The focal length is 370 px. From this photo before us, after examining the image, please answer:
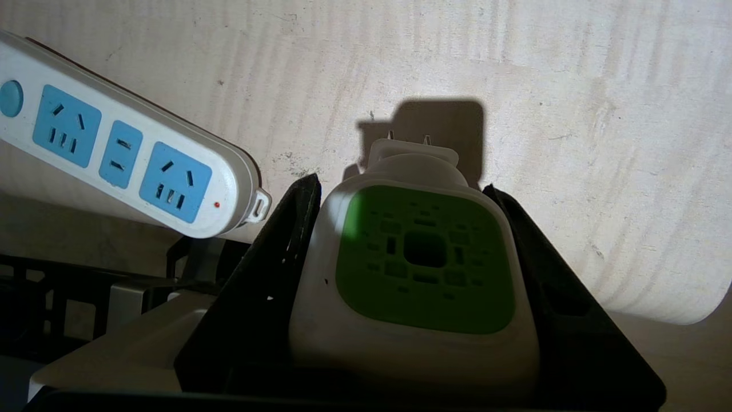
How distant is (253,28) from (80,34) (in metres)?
0.115

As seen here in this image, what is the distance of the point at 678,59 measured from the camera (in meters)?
0.183

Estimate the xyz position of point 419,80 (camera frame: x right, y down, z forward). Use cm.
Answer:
(3.0, -7.1, 20.5)

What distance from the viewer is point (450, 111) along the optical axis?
0.670 ft

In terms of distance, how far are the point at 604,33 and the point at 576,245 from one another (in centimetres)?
11.2

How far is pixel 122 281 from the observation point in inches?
21.09

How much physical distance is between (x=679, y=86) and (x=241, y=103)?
23.7cm

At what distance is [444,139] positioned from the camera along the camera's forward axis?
0.207 m

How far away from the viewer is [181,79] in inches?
8.88

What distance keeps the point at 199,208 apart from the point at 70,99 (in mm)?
93

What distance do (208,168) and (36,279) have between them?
564 mm

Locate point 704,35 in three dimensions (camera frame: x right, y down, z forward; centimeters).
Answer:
(16.7, -8.5, 18.0)

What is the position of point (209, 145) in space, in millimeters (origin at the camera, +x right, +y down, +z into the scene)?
(-85, -35, 200)

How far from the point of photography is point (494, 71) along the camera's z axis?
198 millimetres

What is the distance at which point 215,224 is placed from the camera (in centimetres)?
20.3

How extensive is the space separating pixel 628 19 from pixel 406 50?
4.41 inches

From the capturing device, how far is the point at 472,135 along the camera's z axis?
0.204 meters

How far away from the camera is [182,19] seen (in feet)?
0.727
